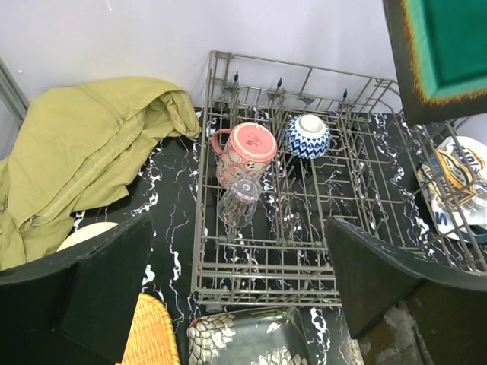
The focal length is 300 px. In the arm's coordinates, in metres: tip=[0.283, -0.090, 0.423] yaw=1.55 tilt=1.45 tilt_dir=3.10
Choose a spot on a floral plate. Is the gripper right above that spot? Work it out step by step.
Floral plate: at (266, 336)
Going straight down, the gripper lands at: (201, 328)
Offset right in the picture ≈ 0.110 m
Offset up in the picture ≈ -0.007 m
Picture right, in the arm's axes = (cos(yaw), sin(yaw)) = (cos(1.55), sin(1.55)) = (0.021, 1.000)
Picture up, in the arm's axes = (-sin(yaw), cos(yaw)) = (-1.000, 0.021)
Move = offset right · picture right + offset up · picture up = 0.110 · (0.021, 1.000) + (-0.007) · (-1.000, 0.021) = (0.009, 0.110) m
New position = tip + move = (0.283, -0.090) + (0.009, 0.110) = (0.292, 0.020) m
Distance to move = √(0.009² + 0.110²) = 0.110 m
Lined up (within 0.02 m)? 0.110 ≥ 0.02, so no
